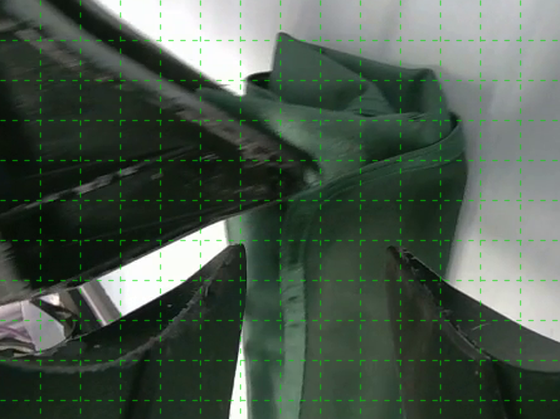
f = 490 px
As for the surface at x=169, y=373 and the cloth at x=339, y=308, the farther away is the cloth at x=339, y=308.
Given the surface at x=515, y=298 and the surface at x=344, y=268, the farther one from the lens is the surface at x=344, y=268.
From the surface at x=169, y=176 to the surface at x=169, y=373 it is 7.6 centimetres.
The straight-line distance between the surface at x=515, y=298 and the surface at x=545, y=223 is 2.9 centimetres.
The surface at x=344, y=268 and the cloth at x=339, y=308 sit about 1.9 centimetres from each other.
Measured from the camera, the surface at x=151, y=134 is 13.6 centimetres away.
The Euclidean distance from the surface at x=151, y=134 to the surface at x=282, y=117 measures 4.0 centimetres.
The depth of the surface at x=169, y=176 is 14.3 centimetres.
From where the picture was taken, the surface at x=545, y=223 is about 14.1 centimetres away.
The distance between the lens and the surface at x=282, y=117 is 15.2 centimetres.
